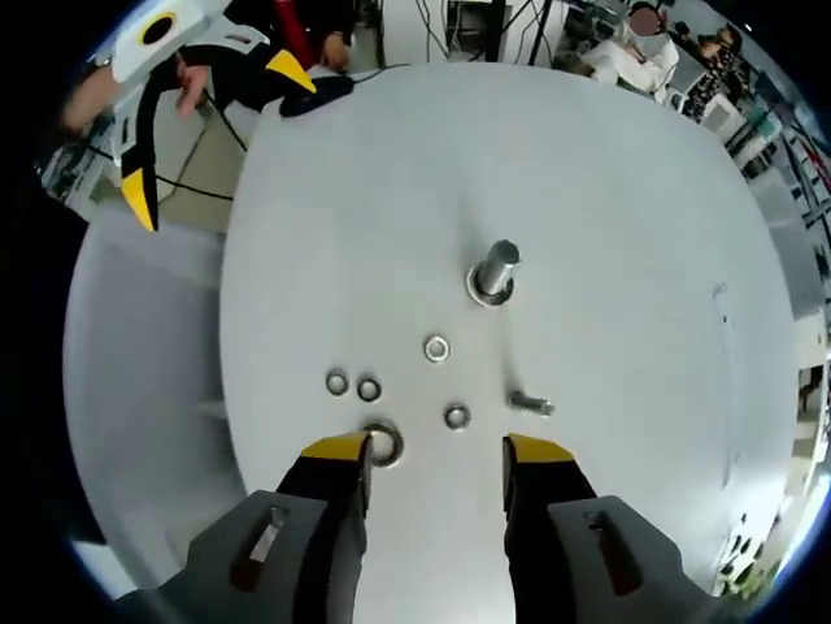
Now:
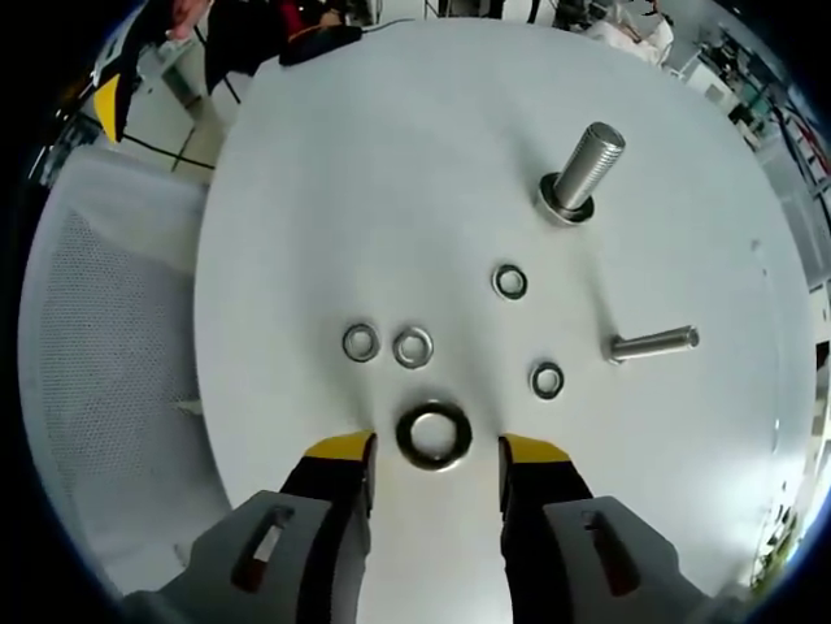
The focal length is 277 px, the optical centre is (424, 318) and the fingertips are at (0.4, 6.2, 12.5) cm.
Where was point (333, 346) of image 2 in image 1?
[319, 384]
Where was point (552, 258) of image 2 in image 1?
[473, 330]
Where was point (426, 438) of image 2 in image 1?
[375, 446]
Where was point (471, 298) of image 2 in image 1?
[408, 359]
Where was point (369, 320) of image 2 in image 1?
[341, 369]
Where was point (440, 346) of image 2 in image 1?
[386, 389]
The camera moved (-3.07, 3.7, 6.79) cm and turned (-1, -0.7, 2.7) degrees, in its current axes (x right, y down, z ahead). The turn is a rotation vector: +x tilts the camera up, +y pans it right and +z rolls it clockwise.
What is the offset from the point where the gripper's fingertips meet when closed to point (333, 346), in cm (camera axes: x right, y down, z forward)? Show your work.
Match in image 1: (319, 384)
Lens distortion: too large to triangulate
Depth ≈ 13.2 cm
Right of the camera ≈ -4.6 cm
Down from the camera ≈ 1.4 cm
Offset = (right, down, depth) - fingertips = (-4.6, 1.4, 13.2) - (0.4, 6.2, 12.5) = (-5.0, -4.8, 0.7) cm
Between the fingers? no
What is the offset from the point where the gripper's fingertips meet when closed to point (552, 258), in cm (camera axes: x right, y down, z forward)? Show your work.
Match in image 1: (473, 330)
Lens distortion: too large to triangulate
Depth ≈ 13.7 cm
Right of the camera ≈ 7.0 cm
Down from the camera ≈ -3.3 cm
Offset = (right, down, depth) - fingertips = (7.0, -3.3, 13.7) - (0.4, 6.2, 12.5) = (6.6, -9.5, 1.2) cm
Between the fingers? no
